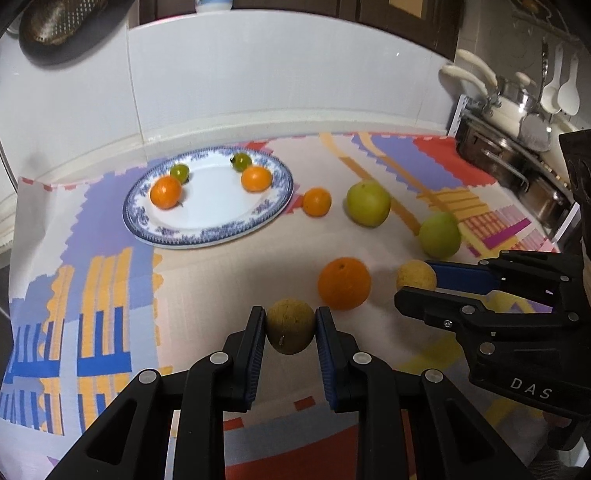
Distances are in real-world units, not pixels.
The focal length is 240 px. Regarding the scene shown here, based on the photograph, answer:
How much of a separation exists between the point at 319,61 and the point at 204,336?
428 mm

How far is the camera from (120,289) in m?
0.176

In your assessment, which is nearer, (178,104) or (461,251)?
(461,251)

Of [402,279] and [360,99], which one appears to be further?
[360,99]

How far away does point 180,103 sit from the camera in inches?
11.87

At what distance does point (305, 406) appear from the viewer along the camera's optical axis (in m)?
0.129

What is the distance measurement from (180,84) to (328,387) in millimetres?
402

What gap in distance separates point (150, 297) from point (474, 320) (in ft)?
0.748

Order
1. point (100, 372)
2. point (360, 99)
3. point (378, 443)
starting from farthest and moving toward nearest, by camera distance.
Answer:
point (360, 99), point (100, 372), point (378, 443)

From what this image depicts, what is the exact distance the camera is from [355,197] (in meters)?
0.239

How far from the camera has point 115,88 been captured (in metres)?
0.230

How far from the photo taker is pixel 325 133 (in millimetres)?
419

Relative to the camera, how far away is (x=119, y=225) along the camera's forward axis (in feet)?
0.770

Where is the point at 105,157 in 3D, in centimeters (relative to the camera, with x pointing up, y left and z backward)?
(14.2, 31.0, -28.7)

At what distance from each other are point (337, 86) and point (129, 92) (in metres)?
0.355

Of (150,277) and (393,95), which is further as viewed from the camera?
(393,95)

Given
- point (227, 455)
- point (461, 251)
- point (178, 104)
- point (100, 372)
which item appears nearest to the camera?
point (227, 455)

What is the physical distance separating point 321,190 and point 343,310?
131mm

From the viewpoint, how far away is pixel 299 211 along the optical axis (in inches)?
10.53

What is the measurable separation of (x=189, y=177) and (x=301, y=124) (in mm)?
216

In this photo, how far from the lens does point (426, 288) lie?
0.427 feet

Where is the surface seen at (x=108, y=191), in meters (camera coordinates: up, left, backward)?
(0.078, 0.283, -0.280)

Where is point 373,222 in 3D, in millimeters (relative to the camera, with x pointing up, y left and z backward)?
(18, -82, -242)
